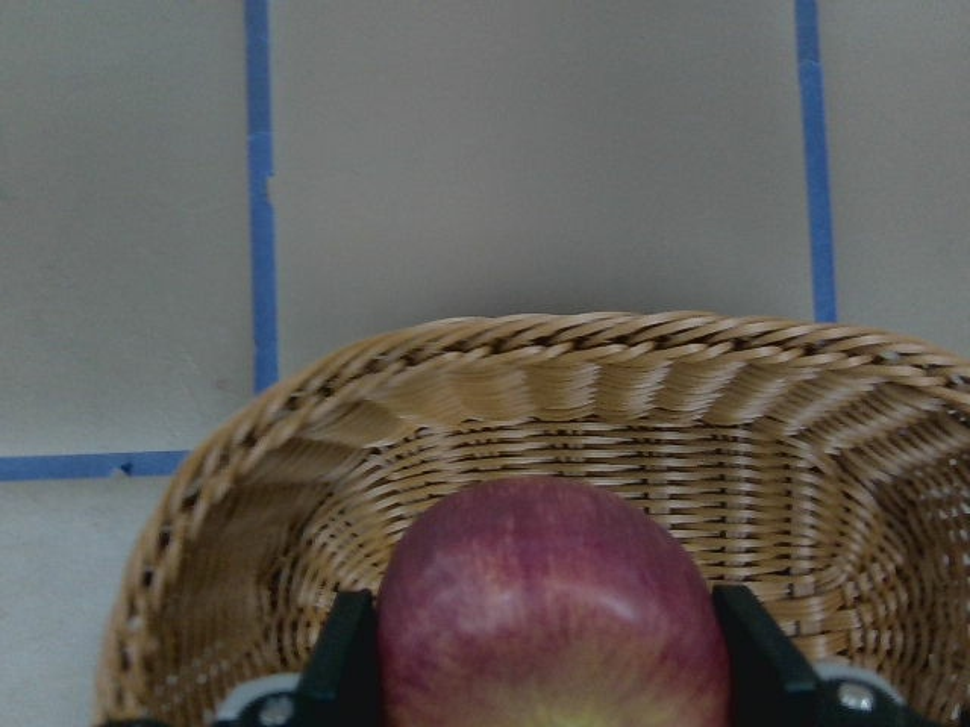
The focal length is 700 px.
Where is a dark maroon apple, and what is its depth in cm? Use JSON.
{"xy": [540, 605], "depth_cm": 13.1}
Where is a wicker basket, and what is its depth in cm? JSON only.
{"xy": [799, 450], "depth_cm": 28.2}
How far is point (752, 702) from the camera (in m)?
0.12
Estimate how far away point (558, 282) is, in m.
0.30
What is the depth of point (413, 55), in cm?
29.4
